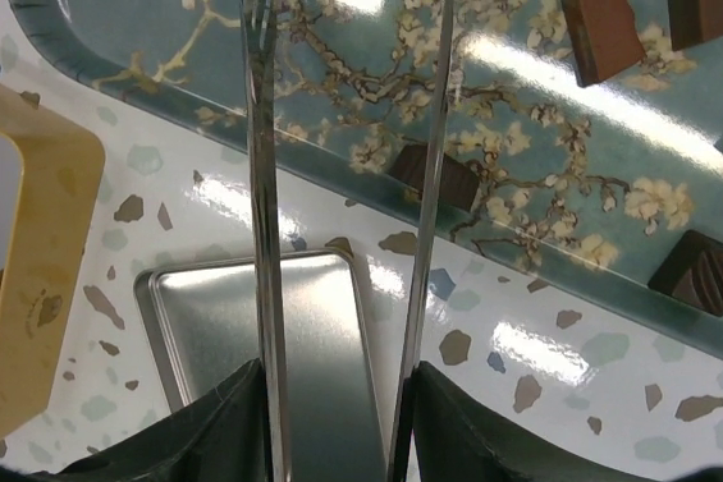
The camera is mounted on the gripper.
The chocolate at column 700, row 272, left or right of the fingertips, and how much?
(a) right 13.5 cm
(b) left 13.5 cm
(a)
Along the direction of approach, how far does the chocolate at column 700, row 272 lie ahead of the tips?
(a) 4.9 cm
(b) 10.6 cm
(a)
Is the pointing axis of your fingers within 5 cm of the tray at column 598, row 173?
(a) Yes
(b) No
(b)
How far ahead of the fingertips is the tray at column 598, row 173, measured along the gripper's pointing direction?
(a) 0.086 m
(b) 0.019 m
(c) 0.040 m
(a)
